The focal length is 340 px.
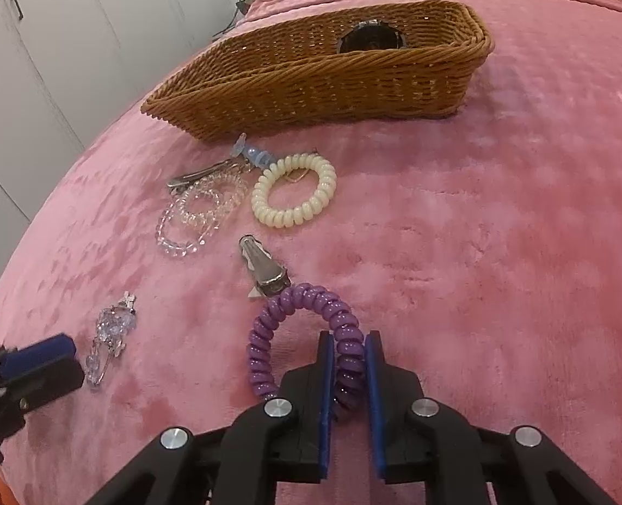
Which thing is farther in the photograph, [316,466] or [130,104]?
[130,104]

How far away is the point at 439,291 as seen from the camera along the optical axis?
13.2 cm

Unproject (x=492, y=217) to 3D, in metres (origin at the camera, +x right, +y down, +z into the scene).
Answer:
(0.088, -0.018, 0.147)

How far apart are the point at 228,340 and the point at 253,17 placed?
107.3 cm

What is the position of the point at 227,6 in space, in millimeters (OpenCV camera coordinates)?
(-564, -1514, 1622)

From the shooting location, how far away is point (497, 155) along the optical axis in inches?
6.80

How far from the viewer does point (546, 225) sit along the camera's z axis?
0.133m

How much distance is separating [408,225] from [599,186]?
0.387 feet

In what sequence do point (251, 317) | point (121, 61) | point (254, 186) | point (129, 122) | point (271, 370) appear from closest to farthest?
1. point (271, 370)
2. point (251, 317)
3. point (254, 186)
4. point (129, 122)
5. point (121, 61)

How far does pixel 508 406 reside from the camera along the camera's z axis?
94 millimetres

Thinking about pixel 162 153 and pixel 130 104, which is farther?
pixel 130 104

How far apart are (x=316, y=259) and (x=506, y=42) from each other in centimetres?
36.1

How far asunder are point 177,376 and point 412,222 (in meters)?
0.139

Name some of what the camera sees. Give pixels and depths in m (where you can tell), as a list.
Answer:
- purple coil hair tie (296, 338)
- cream coil tie (294, 191)
- clear crystal clip (110, 344)
- pale blue clip (254, 154): 0.225 m
- wicker basket (329, 78): 0.196 m

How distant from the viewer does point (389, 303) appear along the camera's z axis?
0.137 meters

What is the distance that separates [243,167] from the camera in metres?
0.242

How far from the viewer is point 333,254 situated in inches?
6.43

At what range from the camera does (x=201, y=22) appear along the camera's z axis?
146.9 cm
